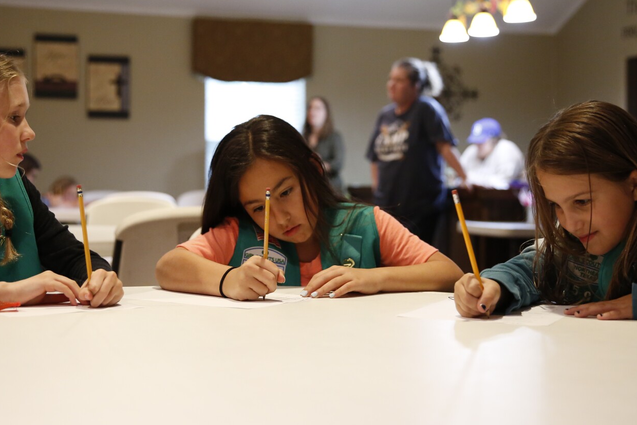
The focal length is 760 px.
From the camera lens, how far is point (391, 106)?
4958 mm

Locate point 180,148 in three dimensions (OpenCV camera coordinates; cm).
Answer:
(-150, -70, 820)

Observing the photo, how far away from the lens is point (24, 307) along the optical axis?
4.22 feet

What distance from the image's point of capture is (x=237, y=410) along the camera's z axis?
0.68m

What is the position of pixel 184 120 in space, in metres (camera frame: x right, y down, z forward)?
(-1.46, -1.00, 8.19)

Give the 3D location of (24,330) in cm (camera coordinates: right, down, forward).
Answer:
(-41, 16, 105)

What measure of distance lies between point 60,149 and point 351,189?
3086 mm

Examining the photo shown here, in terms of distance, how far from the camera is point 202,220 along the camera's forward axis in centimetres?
177

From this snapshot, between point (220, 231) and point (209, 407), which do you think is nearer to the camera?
point (209, 407)

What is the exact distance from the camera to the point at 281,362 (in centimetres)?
86

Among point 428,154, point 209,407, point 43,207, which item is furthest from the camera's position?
point 428,154

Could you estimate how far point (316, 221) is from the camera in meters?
1.70

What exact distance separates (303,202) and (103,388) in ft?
3.21

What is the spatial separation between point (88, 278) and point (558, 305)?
86 centimetres

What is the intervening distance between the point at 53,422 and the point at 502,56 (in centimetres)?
915

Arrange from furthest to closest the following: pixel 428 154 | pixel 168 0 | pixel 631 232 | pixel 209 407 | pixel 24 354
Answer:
1. pixel 168 0
2. pixel 428 154
3. pixel 631 232
4. pixel 24 354
5. pixel 209 407

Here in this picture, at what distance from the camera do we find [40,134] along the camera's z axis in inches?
307

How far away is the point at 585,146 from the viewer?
129cm

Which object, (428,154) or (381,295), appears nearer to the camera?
(381,295)

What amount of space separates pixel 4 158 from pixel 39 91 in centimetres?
683

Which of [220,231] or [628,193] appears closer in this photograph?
[628,193]

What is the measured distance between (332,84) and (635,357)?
7.87 meters

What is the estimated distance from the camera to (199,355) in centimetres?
89
